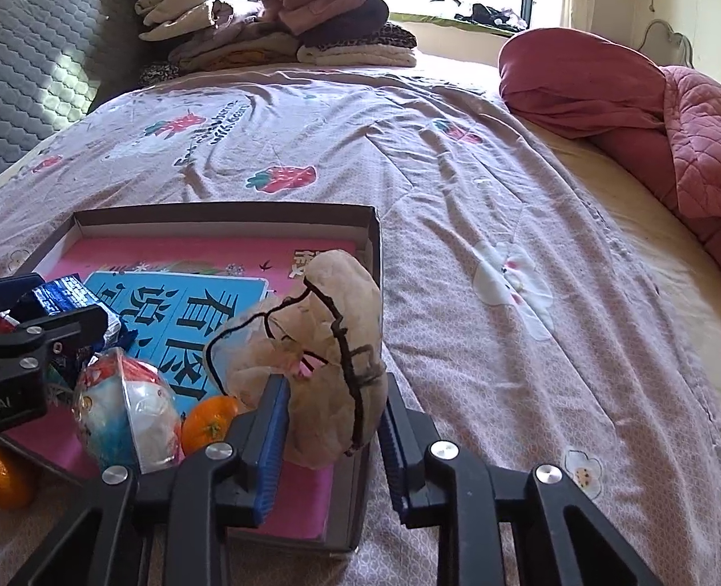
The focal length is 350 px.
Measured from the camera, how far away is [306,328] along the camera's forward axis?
4.55 inches

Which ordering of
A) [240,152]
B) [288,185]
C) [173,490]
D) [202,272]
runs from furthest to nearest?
[240,152] → [288,185] → [202,272] → [173,490]

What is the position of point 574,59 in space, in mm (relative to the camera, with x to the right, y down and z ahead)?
(431, -454, 476)

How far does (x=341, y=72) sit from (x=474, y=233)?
0.667 meters

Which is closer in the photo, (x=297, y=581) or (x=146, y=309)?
(x=297, y=581)

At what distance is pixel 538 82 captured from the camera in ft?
1.785

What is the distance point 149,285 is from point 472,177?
0.334 meters

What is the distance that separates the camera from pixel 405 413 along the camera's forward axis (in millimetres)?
95

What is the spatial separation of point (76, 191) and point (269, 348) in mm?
424

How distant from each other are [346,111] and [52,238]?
0.444 metres

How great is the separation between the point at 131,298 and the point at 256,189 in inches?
6.87

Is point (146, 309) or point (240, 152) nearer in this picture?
point (146, 309)

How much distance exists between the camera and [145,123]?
1.619 feet

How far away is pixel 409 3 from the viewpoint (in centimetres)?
205.5

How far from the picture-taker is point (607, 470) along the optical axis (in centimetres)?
13.9

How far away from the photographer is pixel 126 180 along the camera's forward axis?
34.7cm

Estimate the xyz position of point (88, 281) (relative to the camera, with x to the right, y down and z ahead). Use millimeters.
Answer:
(-228, -10, 230)

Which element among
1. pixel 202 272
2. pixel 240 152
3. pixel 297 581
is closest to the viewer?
pixel 297 581

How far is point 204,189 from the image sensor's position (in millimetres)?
332

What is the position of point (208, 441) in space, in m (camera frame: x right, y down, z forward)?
(-0.059, 0.059, 0.120)

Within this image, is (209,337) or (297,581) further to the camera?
(209,337)

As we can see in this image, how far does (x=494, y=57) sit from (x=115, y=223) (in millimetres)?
2840

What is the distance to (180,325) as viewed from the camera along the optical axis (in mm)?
202
